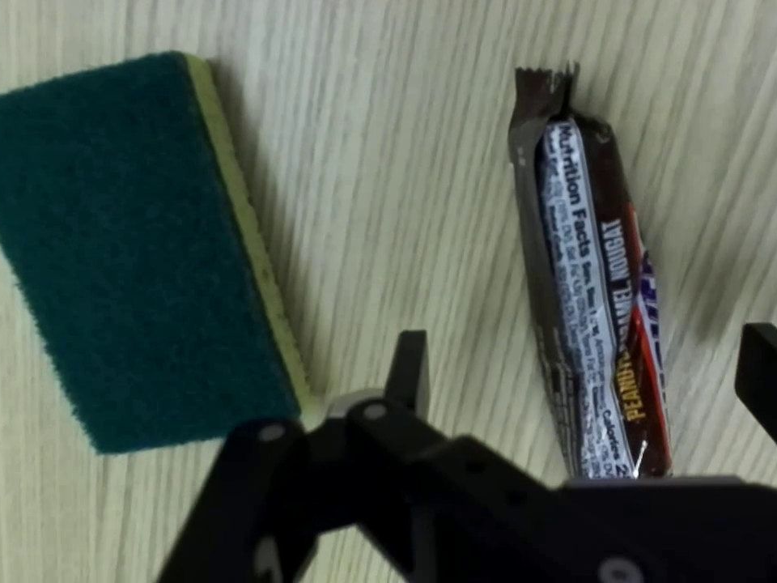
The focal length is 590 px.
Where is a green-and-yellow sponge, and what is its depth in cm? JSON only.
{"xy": [120, 260], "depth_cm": 16.6}
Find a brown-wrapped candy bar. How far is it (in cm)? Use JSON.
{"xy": [581, 283], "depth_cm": 15.0}
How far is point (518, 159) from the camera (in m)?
0.148
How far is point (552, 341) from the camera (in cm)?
15.9
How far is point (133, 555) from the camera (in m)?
0.219
